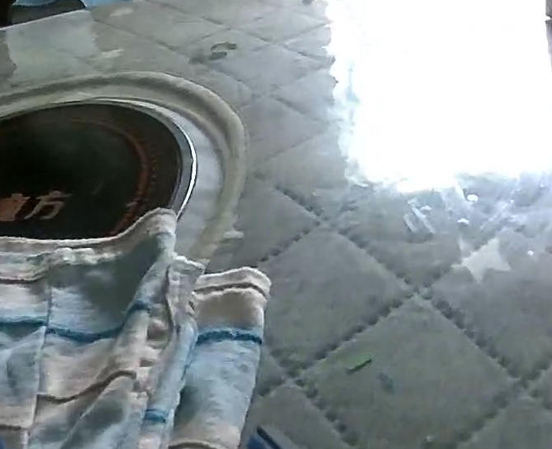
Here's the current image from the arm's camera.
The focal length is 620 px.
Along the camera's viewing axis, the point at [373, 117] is 12.4 inches out.
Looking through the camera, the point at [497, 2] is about 17.2 inches away.
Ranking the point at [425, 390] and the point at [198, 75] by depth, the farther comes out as the point at [198, 75].
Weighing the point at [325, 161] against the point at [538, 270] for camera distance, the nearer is the point at [538, 270].
